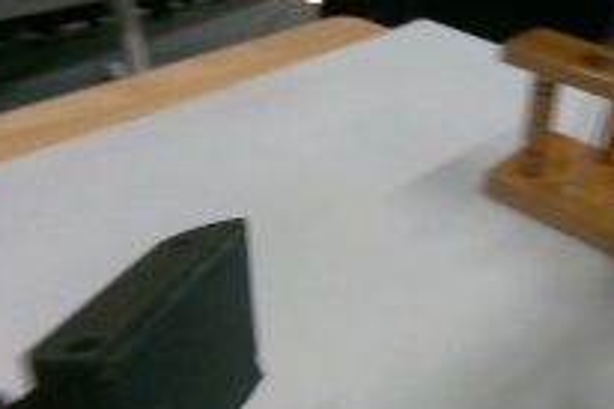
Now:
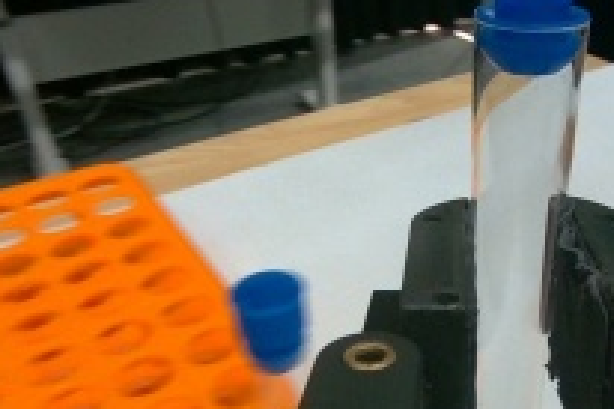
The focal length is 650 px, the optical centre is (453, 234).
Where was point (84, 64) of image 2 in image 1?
out of view
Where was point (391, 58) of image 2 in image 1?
[217, 21]
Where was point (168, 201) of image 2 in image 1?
out of view
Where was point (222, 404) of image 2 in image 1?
out of view
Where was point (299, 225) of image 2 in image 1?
out of view
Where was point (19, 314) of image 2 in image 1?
out of view
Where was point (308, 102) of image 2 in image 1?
[116, 77]
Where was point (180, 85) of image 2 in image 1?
out of view
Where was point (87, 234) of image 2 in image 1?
out of view
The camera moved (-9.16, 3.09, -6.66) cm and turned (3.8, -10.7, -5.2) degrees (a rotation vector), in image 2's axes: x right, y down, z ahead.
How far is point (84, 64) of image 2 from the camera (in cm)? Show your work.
Match in image 1: out of view, so can't triangulate
Estimated depth ≈ 152.0 cm
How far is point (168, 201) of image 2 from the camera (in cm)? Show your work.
Match in image 1: out of view, so can't triangulate
Estimated depth ≈ 38.2 cm
